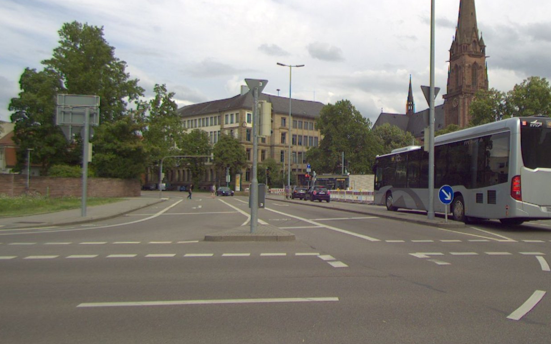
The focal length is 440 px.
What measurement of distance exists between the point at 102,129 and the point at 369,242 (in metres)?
55.2

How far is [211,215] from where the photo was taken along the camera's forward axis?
18996 mm

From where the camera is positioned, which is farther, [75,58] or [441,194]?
[75,58]

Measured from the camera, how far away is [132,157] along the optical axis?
60.6 metres

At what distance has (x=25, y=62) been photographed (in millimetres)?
80173

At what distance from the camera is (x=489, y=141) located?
15.4m

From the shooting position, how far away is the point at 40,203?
992 inches

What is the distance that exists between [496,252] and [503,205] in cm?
442

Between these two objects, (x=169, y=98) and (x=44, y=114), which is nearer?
(x=169, y=98)

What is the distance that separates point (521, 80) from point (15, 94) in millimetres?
85183

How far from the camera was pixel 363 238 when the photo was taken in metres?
9.78

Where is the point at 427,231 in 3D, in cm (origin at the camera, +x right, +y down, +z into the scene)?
(388, 148, 1087)

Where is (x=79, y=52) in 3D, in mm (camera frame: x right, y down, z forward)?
(-25825, -15340, 63121)

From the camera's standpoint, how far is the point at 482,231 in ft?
35.8

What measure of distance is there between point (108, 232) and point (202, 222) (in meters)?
3.41

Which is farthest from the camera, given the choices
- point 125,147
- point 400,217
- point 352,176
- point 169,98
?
point 169,98

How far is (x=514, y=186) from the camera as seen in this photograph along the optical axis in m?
11.3

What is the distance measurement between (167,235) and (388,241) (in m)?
5.28

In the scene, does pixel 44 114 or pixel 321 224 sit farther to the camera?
pixel 44 114

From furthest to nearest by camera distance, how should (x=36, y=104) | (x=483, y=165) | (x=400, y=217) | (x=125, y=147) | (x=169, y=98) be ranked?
(x=36, y=104) > (x=169, y=98) > (x=125, y=147) > (x=400, y=217) > (x=483, y=165)

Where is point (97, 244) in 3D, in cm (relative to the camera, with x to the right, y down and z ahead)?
(-348, 139, 939)

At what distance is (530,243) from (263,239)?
19.2 ft

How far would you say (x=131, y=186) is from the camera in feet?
206
